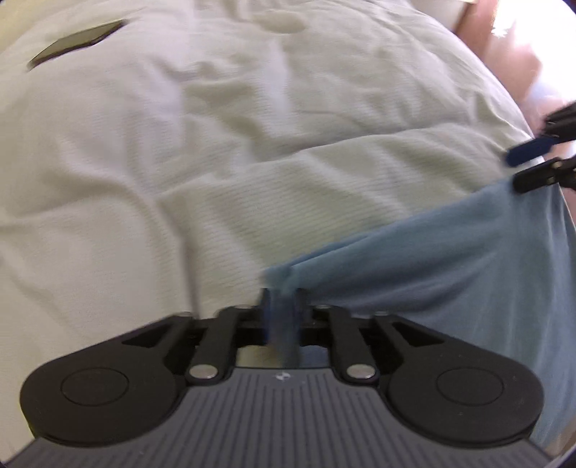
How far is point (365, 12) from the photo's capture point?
0.257 m

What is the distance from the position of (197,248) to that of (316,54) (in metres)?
0.221

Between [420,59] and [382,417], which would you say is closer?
[382,417]

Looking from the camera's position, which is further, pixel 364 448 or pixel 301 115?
pixel 301 115

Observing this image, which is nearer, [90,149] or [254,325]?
[254,325]

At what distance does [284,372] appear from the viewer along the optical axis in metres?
0.061

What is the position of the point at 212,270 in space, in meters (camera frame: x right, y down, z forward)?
(-0.049, 0.024, 0.170)

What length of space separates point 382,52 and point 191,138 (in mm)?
211

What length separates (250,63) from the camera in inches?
9.05

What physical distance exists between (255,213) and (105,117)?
0.184m

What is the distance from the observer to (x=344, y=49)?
23.1cm

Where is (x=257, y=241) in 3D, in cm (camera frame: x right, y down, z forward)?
(-1.8, 0.5, 17.1)

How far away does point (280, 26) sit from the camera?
0.854ft

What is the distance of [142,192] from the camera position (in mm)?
197

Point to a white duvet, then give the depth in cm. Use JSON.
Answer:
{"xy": [215, 162], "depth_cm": 20.1}

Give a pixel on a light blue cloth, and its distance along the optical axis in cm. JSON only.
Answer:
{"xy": [449, 273], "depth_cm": 15.2}

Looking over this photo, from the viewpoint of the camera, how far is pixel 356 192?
17.2cm

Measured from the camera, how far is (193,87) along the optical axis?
220 millimetres

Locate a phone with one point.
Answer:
(77, 41)

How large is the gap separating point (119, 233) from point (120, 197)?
1.28 inches
